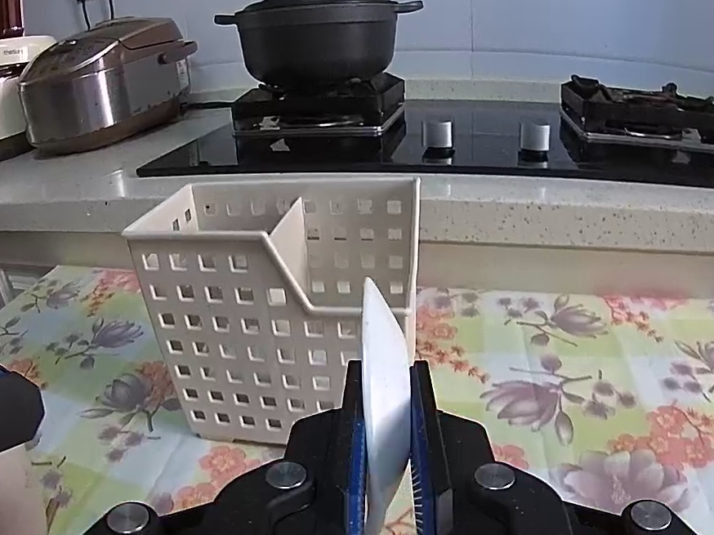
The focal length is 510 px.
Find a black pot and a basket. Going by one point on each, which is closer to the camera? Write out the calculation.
Black pot: pixel (311, 37), depth: about 58.6 cm
Basket: pixel (252, 270), depth: about 23.4 cm
Comparison: 23.4 < 58.6
Closer to the camera: basket
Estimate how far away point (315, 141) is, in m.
0.61
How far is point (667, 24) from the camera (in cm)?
79.7
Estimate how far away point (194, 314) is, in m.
0.25
